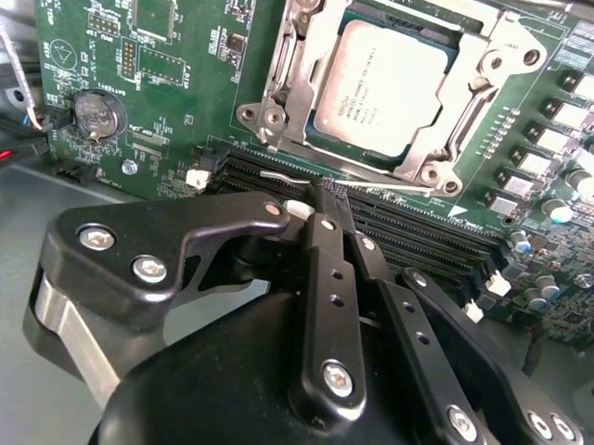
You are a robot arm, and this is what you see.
Which is farther out, the thin metal locking lever at pixel (279, 175) or the silvery cpu cover at pixel (436, 139)?
Answer: the thin metal locking lever
Is the coin battery at pixel (97, 113) less than 9 centimetres out from the lens? (yes/no)
Answer: no
For the log: distance between the coin battery at pixel (97, 113) and the silvery cpu cover at pixel (436, 139)? No need to be exact. Say it as you would aloud.
Answer: fifteen centimetres
How far does the camera sit from the green motherboard at pixel (177, 111)? No need to be exact. Say it as you would aloud.
Answer: sixteen centimetres
Camera-wise, pixel (417, 330) or pixel (378, 101), which is closer?
Answer: pixel (417, 330)
Which of pixel (476, 145) and pixel (122, 161) is at the front, depth-wise?
Answer: pixel (476, 145)
Of pixel (44, 372) and pixel (260, 73), which sits deeper in the scene?
Answer: pixel (260, 73)
